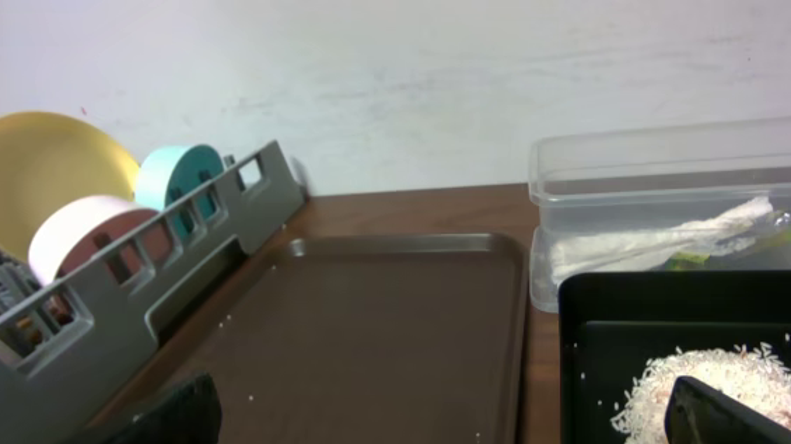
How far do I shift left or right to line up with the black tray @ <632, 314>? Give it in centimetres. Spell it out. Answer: Right by fifteen centimetres.
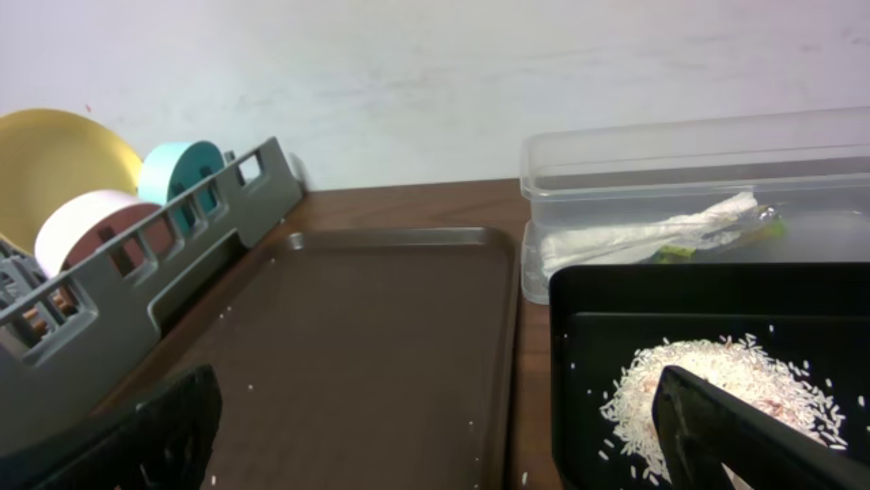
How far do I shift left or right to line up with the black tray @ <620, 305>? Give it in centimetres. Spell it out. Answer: Right by fifteen centimetres.
